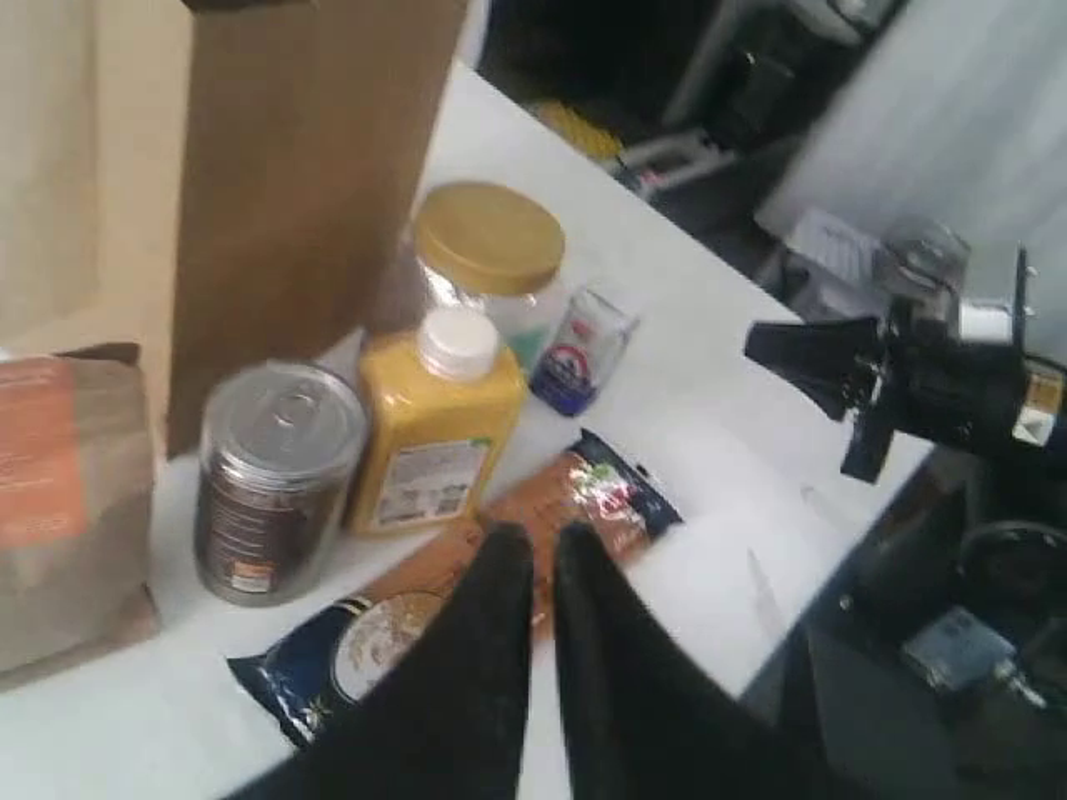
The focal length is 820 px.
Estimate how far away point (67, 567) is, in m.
0.35
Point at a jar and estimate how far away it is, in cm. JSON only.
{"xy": [487, 245], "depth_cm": 47.5}
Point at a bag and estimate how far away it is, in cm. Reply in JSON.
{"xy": [217, 159], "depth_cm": 34.9}
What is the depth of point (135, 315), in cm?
39.3
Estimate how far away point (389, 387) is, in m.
0.42
